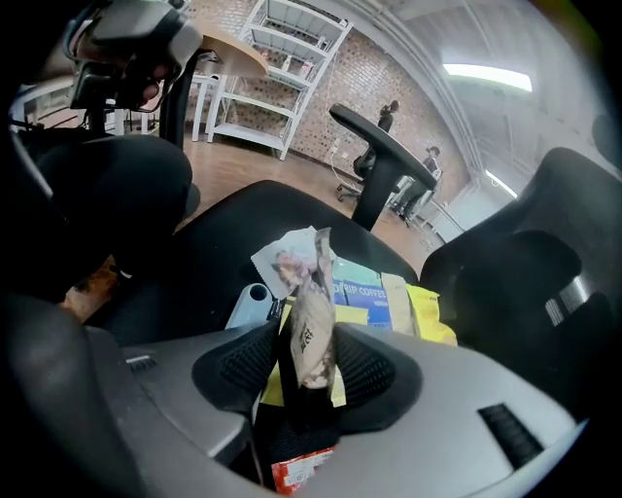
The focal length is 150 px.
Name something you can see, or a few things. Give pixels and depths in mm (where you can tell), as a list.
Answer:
- blue packet [362, 296]: 170 mm
- thin sachet [314, 326]

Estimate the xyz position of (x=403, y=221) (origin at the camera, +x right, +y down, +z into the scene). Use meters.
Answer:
(1.874, -0.520, 2.593)

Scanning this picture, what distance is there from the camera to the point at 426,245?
7.721 ft

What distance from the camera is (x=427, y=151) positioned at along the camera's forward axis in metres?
2.354

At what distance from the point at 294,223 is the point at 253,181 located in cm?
111.9

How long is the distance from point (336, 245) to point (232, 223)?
0.496ft

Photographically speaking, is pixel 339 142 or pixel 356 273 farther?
pixel 339 142

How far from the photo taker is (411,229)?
2.514 m

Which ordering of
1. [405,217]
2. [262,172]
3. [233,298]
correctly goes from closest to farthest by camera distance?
[233,298], [262,172], [405,217]

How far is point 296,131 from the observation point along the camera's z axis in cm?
193.1

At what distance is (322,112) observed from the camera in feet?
5.755

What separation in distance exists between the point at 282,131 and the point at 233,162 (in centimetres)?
119.8

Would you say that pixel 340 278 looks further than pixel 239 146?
No

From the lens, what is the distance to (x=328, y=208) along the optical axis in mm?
275

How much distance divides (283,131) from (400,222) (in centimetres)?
249.3

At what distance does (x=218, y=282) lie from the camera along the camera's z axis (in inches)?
4.79

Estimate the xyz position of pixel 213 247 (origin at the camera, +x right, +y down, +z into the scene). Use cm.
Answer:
(-10.3, 0.0, 14.1)

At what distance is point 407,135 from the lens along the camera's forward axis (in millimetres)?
2105
